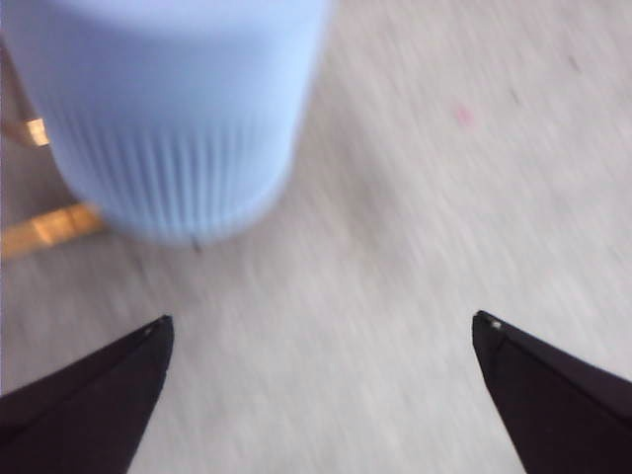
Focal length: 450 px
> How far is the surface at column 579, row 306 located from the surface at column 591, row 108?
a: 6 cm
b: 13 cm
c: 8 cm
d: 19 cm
b
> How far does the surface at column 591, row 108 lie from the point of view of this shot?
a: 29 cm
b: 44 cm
a
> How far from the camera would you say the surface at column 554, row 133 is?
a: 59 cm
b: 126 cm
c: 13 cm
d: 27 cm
d
